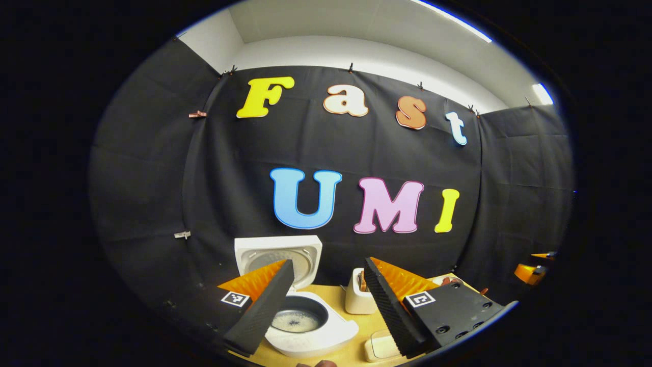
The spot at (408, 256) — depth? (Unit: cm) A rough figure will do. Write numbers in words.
Seventy-three centimetres

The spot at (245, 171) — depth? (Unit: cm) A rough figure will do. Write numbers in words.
Seventy-one centimetres

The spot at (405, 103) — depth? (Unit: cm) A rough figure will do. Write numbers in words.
Seventy-four centimetres

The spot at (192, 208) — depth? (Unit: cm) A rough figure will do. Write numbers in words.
Sixty-five centimetres

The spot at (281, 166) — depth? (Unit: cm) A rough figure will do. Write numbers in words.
Seventy-two centimetres

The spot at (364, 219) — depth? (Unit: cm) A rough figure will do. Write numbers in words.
Seventy-three centimetres

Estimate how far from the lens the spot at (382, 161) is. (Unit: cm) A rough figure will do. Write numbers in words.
Seventy-four centimetres

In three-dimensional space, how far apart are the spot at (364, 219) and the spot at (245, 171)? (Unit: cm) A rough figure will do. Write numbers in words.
Sixty-two centimetres

